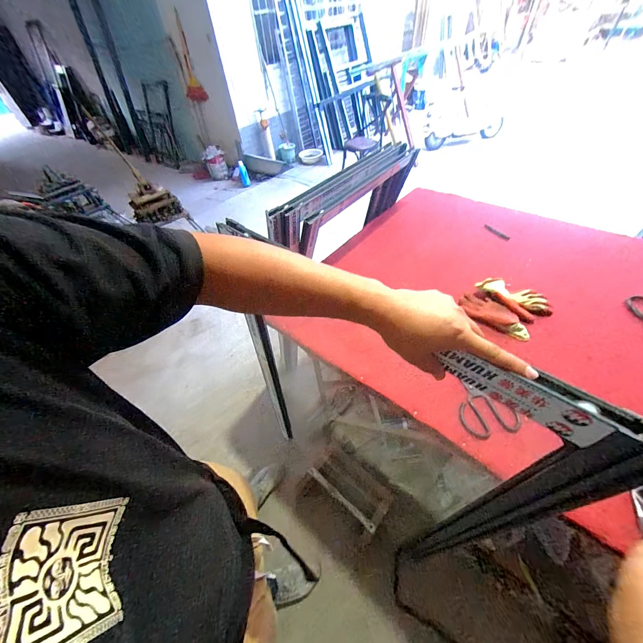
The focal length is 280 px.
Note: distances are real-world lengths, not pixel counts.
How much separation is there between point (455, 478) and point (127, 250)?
128.5 cm

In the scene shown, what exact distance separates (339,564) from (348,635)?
0.21m

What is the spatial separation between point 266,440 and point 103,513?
1481mm

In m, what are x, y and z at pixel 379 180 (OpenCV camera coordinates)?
(0.238, -0.576, 1.137)

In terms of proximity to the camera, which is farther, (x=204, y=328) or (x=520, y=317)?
(x=204, y=328)

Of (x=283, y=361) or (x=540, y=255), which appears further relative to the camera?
(x=283, y=361)

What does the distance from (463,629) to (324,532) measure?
0.60 meters

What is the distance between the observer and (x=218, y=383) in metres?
1.86

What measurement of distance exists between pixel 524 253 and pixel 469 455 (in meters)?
0.93

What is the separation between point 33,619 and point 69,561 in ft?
0.11

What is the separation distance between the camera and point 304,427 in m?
1.60

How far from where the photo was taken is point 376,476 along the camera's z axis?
125.1 cm

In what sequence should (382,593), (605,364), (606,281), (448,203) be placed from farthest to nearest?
(448,203)
(382,593)
(606,281)
(605,364)

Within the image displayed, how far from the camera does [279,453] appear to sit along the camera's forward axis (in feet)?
5.01

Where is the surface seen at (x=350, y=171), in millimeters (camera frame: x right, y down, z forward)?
(111, -568, 1050)

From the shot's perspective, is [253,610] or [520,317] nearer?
[253,610]

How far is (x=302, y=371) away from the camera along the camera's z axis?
5.940 ft

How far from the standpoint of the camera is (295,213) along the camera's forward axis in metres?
0.89

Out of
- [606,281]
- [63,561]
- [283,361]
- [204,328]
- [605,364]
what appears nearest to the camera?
[63,561]

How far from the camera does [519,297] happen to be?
96.2cm

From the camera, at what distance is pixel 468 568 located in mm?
1166

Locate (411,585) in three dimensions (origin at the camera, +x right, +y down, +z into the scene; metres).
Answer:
(0.363, 1.064, 1.118)

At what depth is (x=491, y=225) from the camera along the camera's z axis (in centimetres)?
129.4
